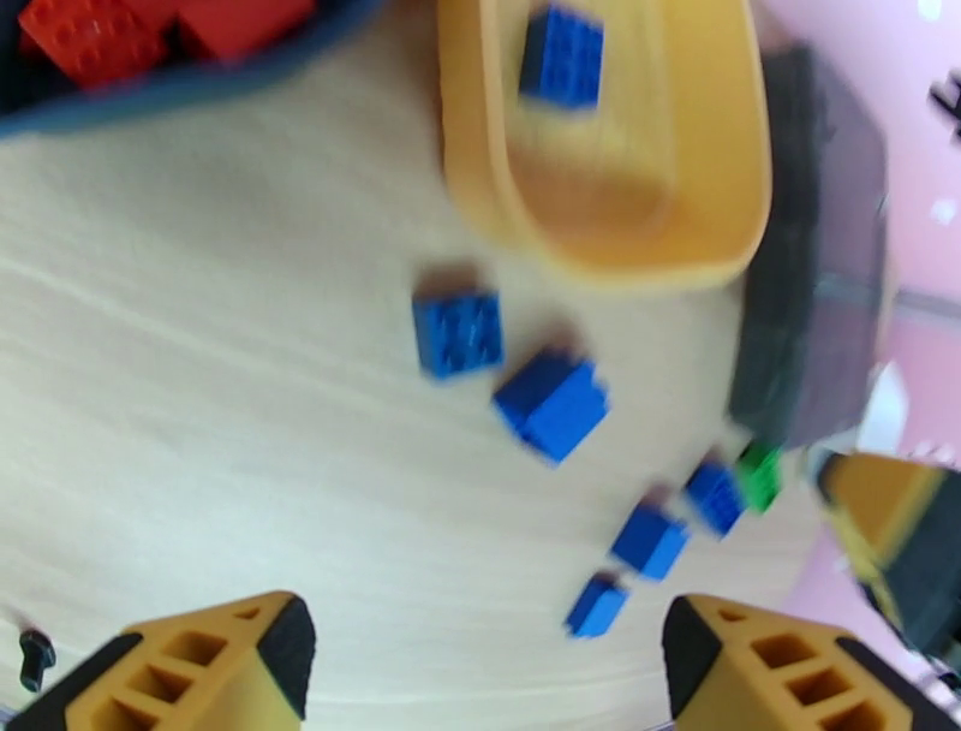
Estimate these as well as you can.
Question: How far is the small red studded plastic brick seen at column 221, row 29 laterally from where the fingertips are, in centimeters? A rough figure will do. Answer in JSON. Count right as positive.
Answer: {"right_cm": -9}

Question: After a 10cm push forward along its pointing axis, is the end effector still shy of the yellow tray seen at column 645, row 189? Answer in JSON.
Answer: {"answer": true}

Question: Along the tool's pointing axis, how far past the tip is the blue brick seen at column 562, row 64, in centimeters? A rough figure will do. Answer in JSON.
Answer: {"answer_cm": 17}

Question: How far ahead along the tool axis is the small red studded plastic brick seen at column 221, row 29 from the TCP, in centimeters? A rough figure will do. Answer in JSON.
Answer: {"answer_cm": 10}

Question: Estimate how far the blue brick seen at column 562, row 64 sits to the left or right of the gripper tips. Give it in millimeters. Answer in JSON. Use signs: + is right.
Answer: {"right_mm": 33}

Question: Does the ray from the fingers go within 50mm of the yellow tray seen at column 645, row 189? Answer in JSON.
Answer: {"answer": false}

